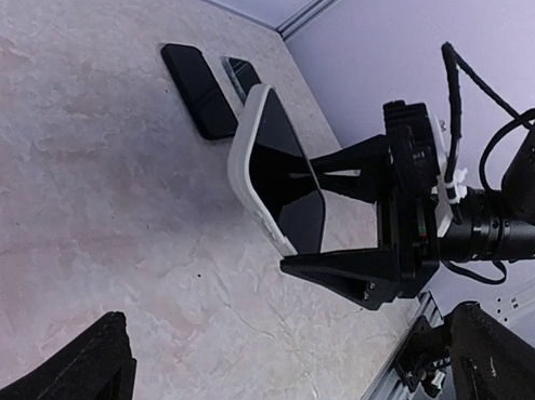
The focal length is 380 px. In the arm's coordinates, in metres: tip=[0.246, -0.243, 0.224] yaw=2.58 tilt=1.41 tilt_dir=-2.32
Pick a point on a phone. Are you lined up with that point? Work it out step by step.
Phone: at (204, 98)
Spot straight below the gripper: (52, 387)
Error right in the picture ≈ 0.056 m
Error up in the picture ≈ 0.381 m
Picture right, in the arm's axes = (cos(yaw), sin(yaw)) = (cos(2.58), sin(2.58)) = (-0.846, 0.533)
Picture up, in the arm's axes = (-sin(yaw), cos(yaw)) = (-0.533, -0.846)
Move = error right × picture right + error up × picture up = 0.056 × (-0.846, 0.533) + 0.381 × (-0.533, -0.846) = (-0.250, -0.292) m
Target = tip + move = (0.246, -0.243) + (-0.250, -0.292) = (-0.004, -0.535) m
Length of the move = √((-0.250)² + (-0.292)²) = 0.384 m
Lined up (within 0.02 m)? 0.384 ≥ 0.02, so no
